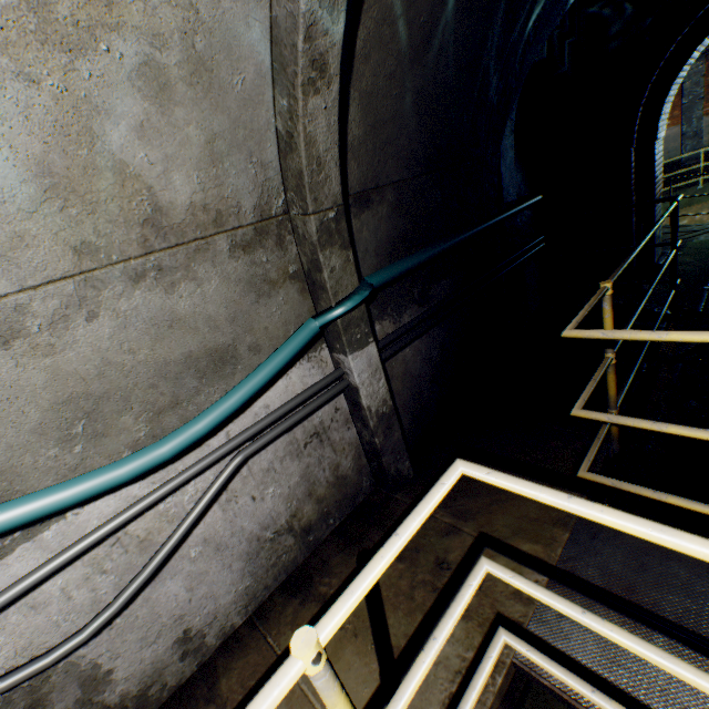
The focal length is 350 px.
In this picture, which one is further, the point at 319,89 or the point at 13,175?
the point at 319,89

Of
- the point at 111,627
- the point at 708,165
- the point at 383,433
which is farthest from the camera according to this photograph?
the point at 708,165

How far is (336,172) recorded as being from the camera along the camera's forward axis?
204 cm

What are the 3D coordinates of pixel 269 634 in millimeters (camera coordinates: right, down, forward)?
(-517, 1706, 2162)

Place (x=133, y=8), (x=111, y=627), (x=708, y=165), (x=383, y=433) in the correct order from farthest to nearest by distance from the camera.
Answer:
(x=708, y=165) > (x=383, y=433) > (x=111, y=627) > (x=133, y=8)

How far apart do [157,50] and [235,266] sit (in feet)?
3.06

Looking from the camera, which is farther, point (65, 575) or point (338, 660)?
point (338, 660)

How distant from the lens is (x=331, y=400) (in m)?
2.63

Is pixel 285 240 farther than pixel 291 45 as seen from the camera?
Yes

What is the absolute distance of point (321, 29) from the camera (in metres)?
1.58

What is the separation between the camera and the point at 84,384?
5.30 ft

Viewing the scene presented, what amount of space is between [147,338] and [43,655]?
1459 mm

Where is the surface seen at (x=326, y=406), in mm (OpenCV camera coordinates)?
(-207, 378, 2600)

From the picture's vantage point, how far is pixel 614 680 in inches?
60.5

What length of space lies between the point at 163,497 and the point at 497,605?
187 centimetres

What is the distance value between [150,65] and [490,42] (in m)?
2.72

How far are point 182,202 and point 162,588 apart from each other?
2.05m

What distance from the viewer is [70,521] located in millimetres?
1643

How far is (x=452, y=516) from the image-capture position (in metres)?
2.52

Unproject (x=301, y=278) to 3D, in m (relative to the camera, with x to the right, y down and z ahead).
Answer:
(-0.35, -0.50, 2.33)

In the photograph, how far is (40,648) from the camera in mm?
1612

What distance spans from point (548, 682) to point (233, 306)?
2.39 metres

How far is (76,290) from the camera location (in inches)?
60.1
